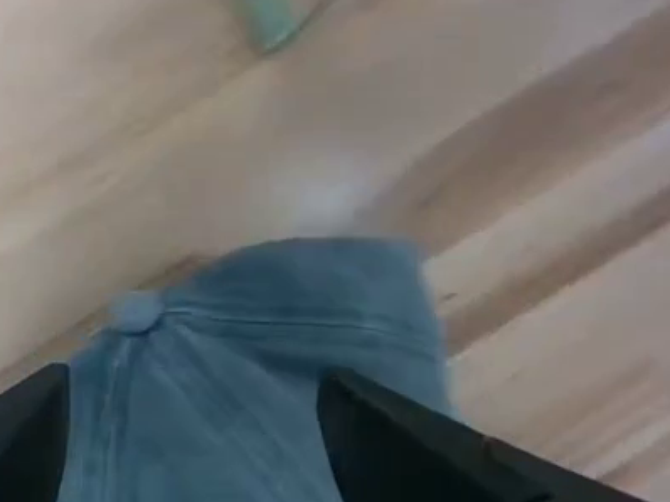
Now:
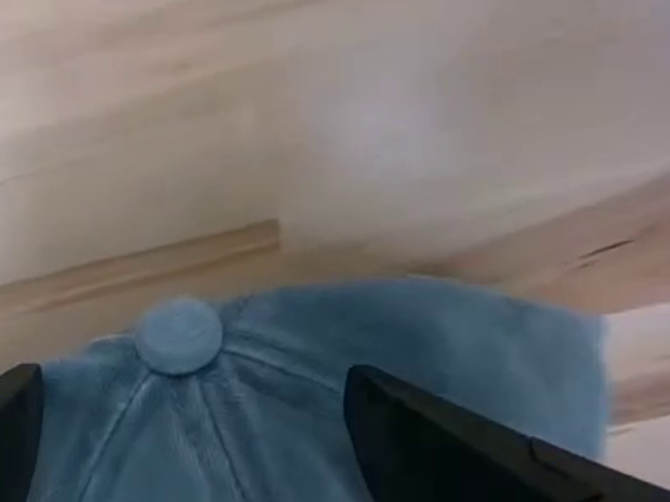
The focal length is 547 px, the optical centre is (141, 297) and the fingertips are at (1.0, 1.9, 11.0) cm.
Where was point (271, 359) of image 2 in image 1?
[197, 311]
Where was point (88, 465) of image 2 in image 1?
[105, 413]
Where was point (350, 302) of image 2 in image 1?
[242, 266]
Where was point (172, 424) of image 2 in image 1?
[149, 363]
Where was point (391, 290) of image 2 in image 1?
[266, 251]
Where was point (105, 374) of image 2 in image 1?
[100, 350]
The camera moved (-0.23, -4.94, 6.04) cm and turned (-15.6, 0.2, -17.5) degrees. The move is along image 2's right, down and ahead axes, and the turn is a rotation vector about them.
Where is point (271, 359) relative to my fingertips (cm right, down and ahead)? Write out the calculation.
Same point in image 1: (197, 311)
Lens distortion: small
Corrected for the turn = (197, 311) rotated by (15.6, -0.2, 17.5) degrees = (213, 178)
Shift in y = 178 − 359 = -181 px
Pixels from centre = 178 − 297 = -119 px
Depth = (focal length × move down − pixels from centre × move ahead) / shift = (547 × (-4.94) − (-119) × 6.04) / (-181) = (-2702.18 − (-718.76)) / (-181) = -1983.42 / (-181) = 11.0 cm
Right of the camera = (x − centre x) × depth / focal length = (271 − 141) × 11.0 / 547 = 2.6 cm
Down from the camera = (y − centre y) × depth / focal length = (359 − 297) × 11.0 / 547 = 1.2 cm
Offset = (right, down, depth) − fingertips = (2.6, 1.2, 11.0) − (1.0, 1.9, 11.0) = (1.6, -0.7, 0.0) cm
Between the fingers? yes
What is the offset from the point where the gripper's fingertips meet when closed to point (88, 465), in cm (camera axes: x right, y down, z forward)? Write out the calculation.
Same point in image 1: (105, 413)
Lens distortion: small
Corrected for the turn = (105, 413) rotated by (15.6, -0.2, 17.5) degrees = (94, 248)
Shift in y = 248 − 465 = -217 px
Pixels from centre = 248 − 297 = -49 px
Depth = (focal length × move down − pixels from centre × move ahead) / shift = (547 × (-4.94) − (-49) × 6.04) / (-217) = (-2702.18 − (-295.96)) / (-217) = -2406.22 / (-217) = 11.1 cm
Right of the camera = (x − centre x) × depth / focal length = (88 − 141) × 11.1 / 547 = -1.1 cm
Down from the camera = (y − centre y) × depth / focal length = (465 − 297) × 11.1 / 547 = 3.4 cm
Offset = (right, down, depth) − fingertips = (-1.1, 3.4, 11.1) − (1.0, 1.9, 11.0) = (-2.1, 1.5, 0.1) cm
Between the fingers? maybe
